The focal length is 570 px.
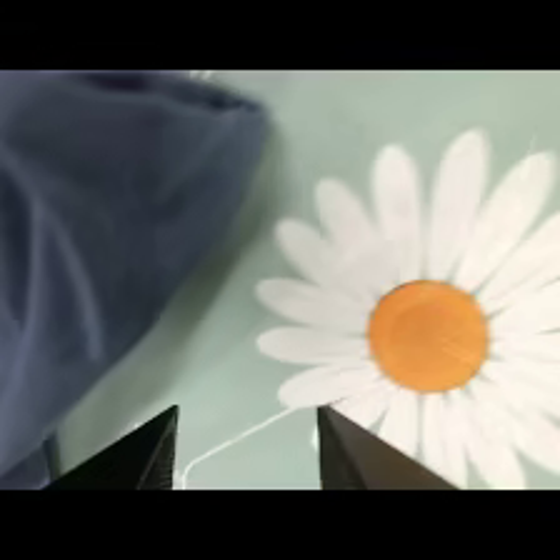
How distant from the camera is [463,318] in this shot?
18.5cm

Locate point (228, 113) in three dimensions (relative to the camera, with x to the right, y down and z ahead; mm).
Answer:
(-5, -67, 193)

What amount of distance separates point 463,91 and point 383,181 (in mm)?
34

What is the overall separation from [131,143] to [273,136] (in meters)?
0.054

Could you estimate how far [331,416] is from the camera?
0.183 meters

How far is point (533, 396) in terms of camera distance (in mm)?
185

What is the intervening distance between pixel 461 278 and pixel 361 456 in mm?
69

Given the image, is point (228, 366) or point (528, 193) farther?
point (228, 366)

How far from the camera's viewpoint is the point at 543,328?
0.577 feet

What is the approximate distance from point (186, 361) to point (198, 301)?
0.092 ft

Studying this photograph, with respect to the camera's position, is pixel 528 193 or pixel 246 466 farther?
pixel 246 466

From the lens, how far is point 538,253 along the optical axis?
170 millimetres

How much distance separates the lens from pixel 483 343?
0.185 metres

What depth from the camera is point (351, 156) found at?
0.606ft

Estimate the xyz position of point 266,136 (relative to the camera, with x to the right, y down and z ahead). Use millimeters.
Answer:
(8, -59, 193)

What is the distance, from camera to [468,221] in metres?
0.176

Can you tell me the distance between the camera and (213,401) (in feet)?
0.784

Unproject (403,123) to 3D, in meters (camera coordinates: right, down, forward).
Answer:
(0.049, -0.057, 0.175)

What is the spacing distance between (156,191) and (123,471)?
111 mm

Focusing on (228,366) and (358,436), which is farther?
(228,366)

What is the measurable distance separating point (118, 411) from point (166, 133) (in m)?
0.126
